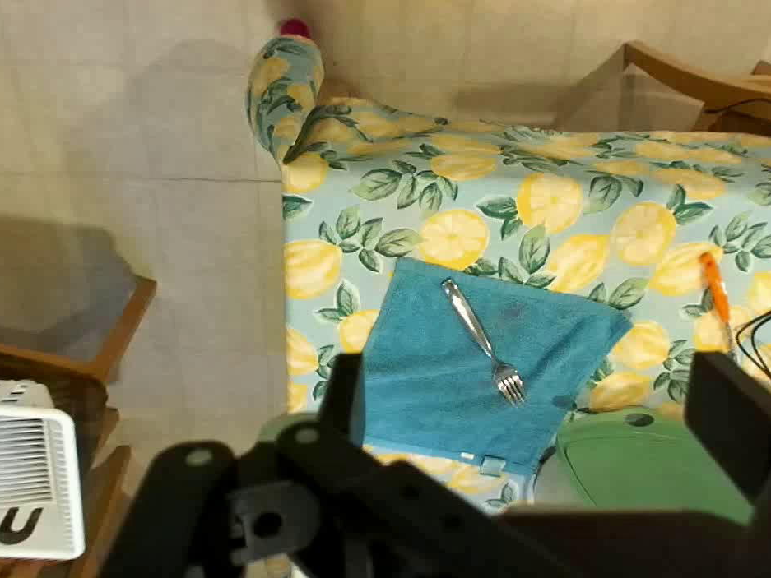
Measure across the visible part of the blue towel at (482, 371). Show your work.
Physical span ≈ 29.2 cm
Opposite edges: (365, 345), (578, 393)
Span in the image = sqrt((578 - 365)^2 + (393 - 345)^2) = 218 px
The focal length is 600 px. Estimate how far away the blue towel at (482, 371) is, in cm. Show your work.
Depth = focal length * physical span / span in the image = 600 * 29.2 / 218 = 80.4 cm
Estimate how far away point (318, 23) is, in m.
1.238
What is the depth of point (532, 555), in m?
0.076
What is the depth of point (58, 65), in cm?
122.3
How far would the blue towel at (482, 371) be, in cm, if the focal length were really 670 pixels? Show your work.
Depth = focal length * physical span / span in the image = 670 * 29.2 / 218 = 89.7 cm
